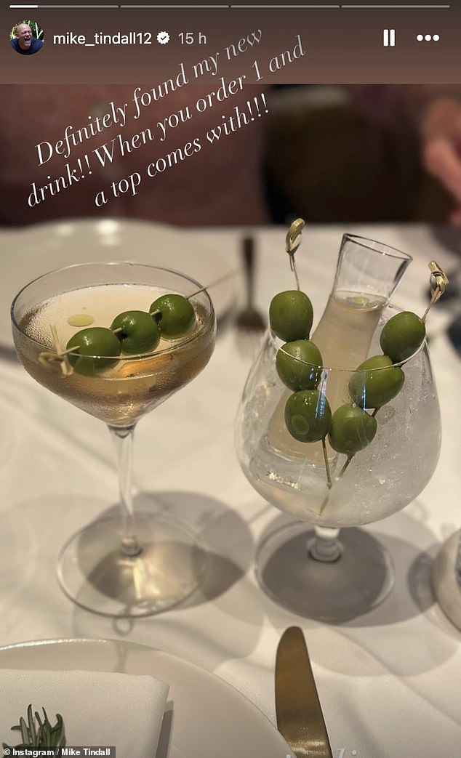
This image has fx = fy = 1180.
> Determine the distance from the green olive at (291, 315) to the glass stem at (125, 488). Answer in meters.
0.147m.
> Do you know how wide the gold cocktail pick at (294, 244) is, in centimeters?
0.7cm.
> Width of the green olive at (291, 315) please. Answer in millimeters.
21mm.
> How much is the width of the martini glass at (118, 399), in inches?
3.3in.
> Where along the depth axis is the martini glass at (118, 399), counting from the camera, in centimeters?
57.7cm.
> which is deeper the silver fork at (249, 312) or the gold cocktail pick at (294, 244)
The silver fork.
